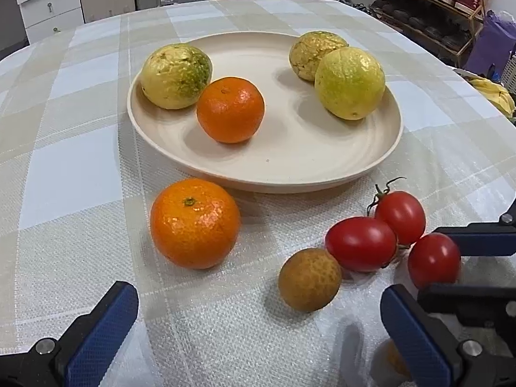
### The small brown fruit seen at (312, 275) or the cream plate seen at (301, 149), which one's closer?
The small brown fruit

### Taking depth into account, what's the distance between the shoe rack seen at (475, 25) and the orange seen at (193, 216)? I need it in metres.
Approximately 1.61 meters

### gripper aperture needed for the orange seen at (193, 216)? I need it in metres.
Approximately 0.04 meters

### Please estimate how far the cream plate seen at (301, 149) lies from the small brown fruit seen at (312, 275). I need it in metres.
Approximately 0.10 meters

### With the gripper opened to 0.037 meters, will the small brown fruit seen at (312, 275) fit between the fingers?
Yes

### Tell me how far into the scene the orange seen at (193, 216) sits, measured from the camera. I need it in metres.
Approximately 0.11 meters

